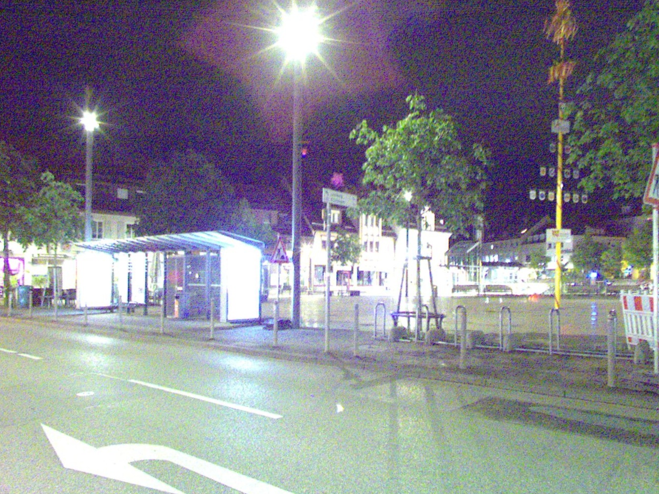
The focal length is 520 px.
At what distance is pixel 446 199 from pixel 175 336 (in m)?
7.11

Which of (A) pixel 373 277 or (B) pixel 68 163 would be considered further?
(A) pixel 373 277

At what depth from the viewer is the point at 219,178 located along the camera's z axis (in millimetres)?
33142

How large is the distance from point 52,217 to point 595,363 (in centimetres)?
2235

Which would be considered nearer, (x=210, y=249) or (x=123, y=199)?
(x=210, y=249)

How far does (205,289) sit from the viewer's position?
18.2 m

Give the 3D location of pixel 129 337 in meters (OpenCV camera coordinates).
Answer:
(-5.00, 2.19, 12.78)

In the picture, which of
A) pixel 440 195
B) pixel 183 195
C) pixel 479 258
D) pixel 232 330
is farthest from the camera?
pixel 479 258

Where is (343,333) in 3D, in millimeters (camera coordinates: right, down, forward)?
(332, 2067, 12758)

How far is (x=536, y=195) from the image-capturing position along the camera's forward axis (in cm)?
2334

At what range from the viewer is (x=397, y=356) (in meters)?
9.38

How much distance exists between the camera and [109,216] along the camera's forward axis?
40.1 m

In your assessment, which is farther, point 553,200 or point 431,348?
point 553,200

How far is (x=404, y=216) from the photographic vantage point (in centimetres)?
1308

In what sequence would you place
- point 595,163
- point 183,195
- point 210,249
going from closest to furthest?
point 595,163 → point 210,249 → point 183,195

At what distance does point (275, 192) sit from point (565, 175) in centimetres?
3597

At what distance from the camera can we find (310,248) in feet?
174

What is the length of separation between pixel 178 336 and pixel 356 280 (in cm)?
4538

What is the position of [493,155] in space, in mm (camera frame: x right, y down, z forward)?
(3651, -1975, 12068)

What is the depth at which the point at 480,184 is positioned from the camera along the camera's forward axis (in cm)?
1264

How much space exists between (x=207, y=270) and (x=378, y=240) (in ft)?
142

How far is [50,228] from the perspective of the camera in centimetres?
2347

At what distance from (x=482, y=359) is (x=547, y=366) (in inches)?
41.7
